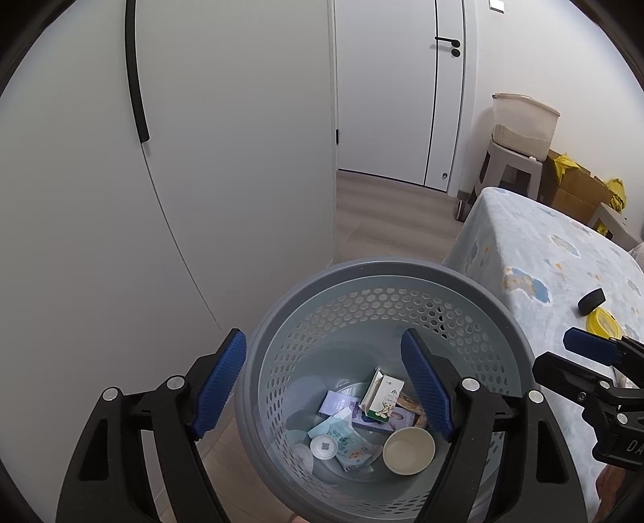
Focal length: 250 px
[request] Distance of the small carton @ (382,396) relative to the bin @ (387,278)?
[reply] Somewhere around 7.7 inches.
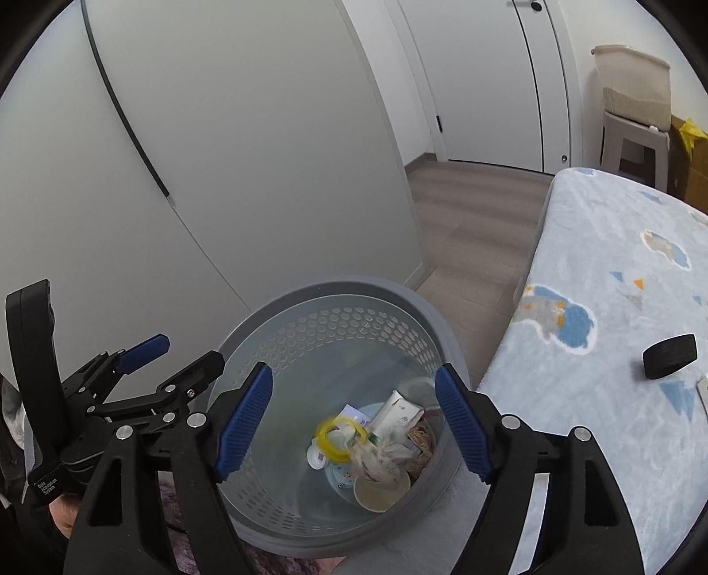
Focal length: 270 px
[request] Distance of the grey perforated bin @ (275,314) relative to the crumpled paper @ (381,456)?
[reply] Somewhere around 8.7 inches.
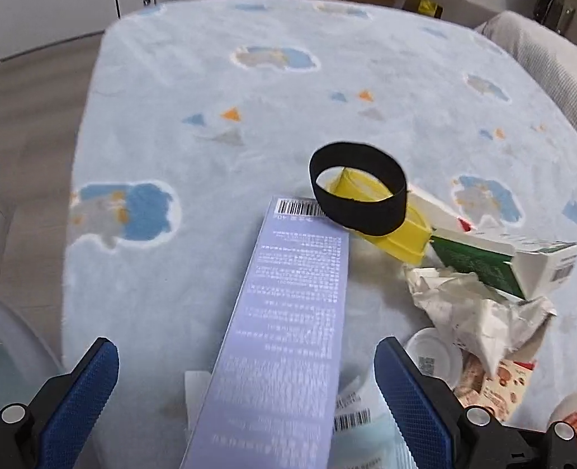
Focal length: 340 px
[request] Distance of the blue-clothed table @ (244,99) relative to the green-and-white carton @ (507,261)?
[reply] Somewhere around 9.1 inches.
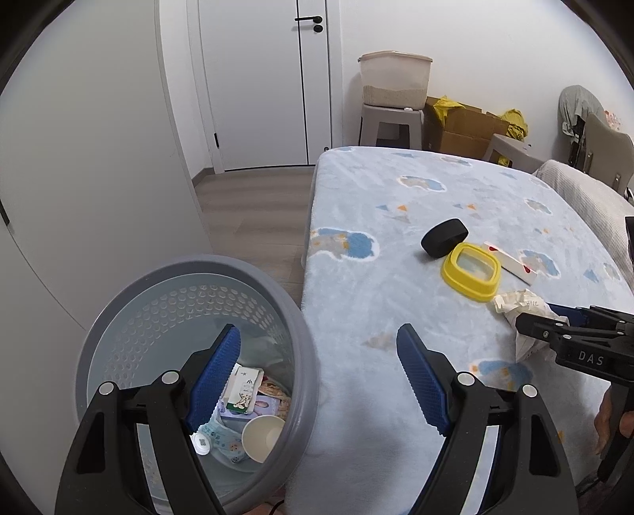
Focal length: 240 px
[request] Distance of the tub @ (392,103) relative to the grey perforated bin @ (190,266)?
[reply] Somewhere around 44.6 inches.
